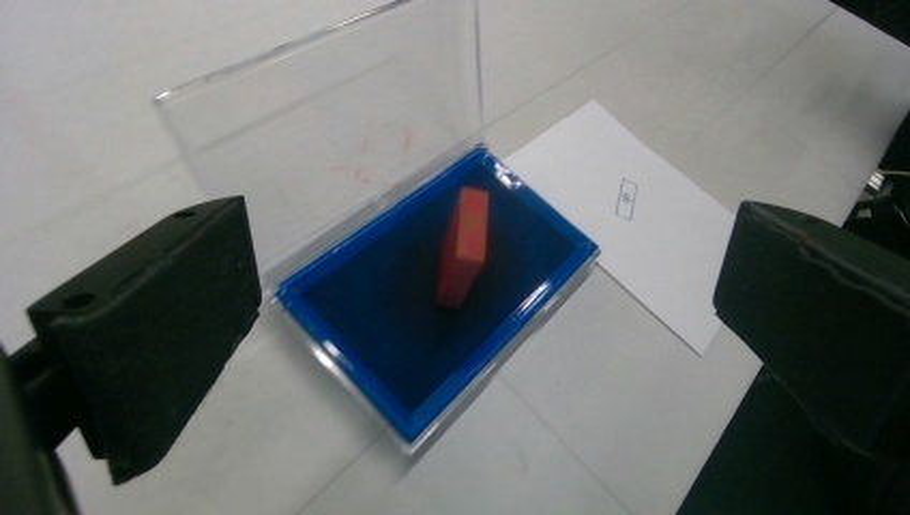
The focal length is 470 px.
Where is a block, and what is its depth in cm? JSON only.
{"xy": [464, 247], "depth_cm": 16.8}
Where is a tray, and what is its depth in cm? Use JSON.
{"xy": [323, 312], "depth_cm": 19.0}
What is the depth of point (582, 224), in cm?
25.9
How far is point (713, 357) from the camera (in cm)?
23.4
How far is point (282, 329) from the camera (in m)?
0.20
